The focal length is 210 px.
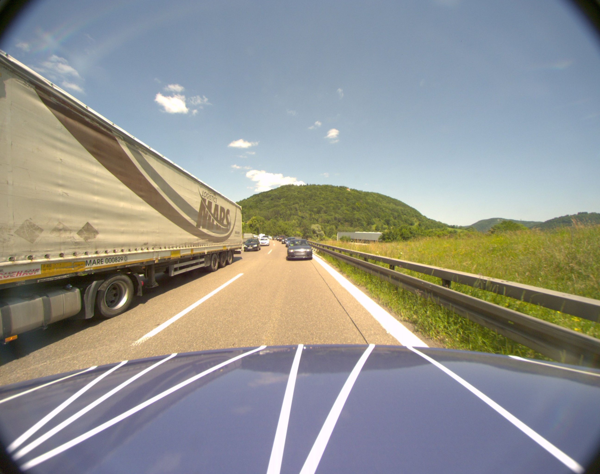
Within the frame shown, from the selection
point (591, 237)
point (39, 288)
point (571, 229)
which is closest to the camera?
point (39, 288)

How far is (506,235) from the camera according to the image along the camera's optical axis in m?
11.4

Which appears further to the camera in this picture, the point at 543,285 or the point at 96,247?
the point at 543,285

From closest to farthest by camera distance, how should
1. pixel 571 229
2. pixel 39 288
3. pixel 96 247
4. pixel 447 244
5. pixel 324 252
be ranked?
pixel 39 288, pixel 96 247, pixel 571 229, pixel 324 252, pixel 447 244

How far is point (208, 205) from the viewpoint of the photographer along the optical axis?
9559 mm

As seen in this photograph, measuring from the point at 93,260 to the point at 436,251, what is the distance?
62.0 feet

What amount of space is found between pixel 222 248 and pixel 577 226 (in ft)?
50.8

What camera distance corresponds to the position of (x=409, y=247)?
2224cm

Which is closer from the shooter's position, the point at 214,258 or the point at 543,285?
the point at 543,285

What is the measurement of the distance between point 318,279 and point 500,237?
11880mm

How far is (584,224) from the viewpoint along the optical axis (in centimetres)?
829

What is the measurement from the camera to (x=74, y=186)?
363 centimetres

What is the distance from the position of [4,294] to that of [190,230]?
5.11 metres

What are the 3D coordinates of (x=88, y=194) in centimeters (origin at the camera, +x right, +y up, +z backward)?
(-392, 82, -387)

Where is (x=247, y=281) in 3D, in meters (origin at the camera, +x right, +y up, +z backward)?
(-2.13, -1.65, -8.38)

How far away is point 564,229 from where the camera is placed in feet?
30.7

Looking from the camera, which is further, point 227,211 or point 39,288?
point 227,211

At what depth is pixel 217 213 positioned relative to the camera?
35.1 ft

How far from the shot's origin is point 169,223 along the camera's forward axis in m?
6.41

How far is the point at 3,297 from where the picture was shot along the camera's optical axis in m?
2.69

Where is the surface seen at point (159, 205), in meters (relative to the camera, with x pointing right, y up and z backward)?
(-4.01, 0.94, -5.95)

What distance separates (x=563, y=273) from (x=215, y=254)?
1183 cm

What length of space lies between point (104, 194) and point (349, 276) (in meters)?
7.28
